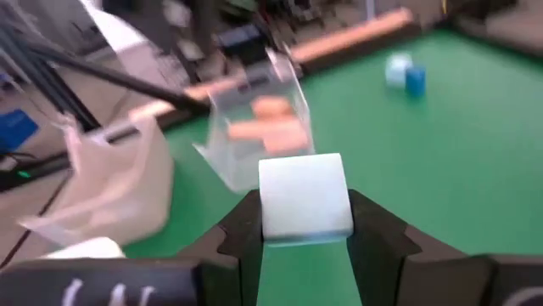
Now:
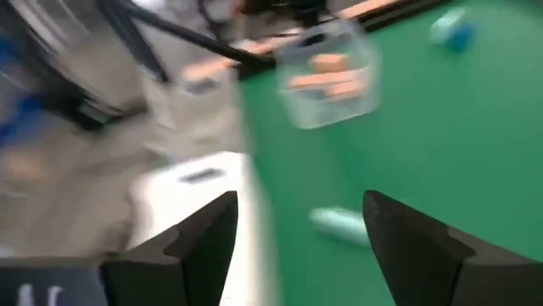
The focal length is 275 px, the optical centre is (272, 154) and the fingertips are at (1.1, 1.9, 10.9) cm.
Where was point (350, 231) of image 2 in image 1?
out of view
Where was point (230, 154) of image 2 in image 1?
[106, 240]
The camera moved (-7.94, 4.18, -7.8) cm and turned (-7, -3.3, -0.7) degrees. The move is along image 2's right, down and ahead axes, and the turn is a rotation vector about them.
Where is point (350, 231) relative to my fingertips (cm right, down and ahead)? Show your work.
In image 1: out of view, so can't triangulate
Estimated depth: about 27.7 cm
Right of the camera = (x - centre x) * depth / focal length = (350 - 272) * 27.7 / 275 = 7.9 cm
Down from the camera = (y - centre y) * depth / focal length = (231 - 154) * 27.7 / 275 = 7.8 cm
Offset = (right, down, depth) - fingertips = (7.9, 7.8, 27.7) - (1.1, 1.9, 10.9) = (6.8, 5.9, 16.8) cm
Would the fingertips close on that exact spot? no
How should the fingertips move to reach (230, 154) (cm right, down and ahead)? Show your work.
In image 1: (106, 240)
Lens distortion: small
Without the rotation = (106, 240) rotated by (7, 3.3, 0.7) degrees = (130, 200)
Disparity in x = 130 - 230 = -100 px
Pixels from centre = 130 - 272 = -142 px
Depth = (focal length * move right - pixels from centre * move ahead) / disparity = (275 * (-7.94) - (-142) * (-7.8)) / (-100) = (-2183.5 - 1107.6) / (-100) = -3291.1 / (-100) = 32.9 cm
Right of the camera = (x - centre x) * depth / focal length = (230 - 272) * 32.9 / 275 = -5.0 cm
Down from the camera = (y - centre y) * depth / focal length = (154 - 154) * 32.9 / 275 = 0.0 cm
Offset = (right, down, depth) - fingertips = (-5.0, 0.0, 32.9) - (1.1, 1.9, 10.9) = (-6.1, -1.9, 22.0) cm
Would the fingertips close on that exact spot? no
